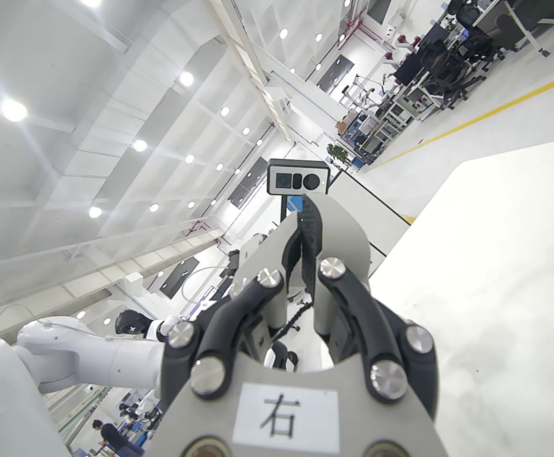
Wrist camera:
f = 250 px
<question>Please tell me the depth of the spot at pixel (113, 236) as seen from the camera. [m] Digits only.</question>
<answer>5.099</answer>
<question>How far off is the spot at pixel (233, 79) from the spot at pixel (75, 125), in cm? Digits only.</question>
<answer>312.8</answer>
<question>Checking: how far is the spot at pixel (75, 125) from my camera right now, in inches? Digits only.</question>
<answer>124.6</answer>
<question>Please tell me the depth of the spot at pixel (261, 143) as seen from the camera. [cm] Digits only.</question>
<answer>681.8</answer>
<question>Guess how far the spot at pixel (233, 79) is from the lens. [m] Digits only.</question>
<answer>4.976</answer>
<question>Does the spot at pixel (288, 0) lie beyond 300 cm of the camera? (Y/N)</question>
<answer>Y</answer>
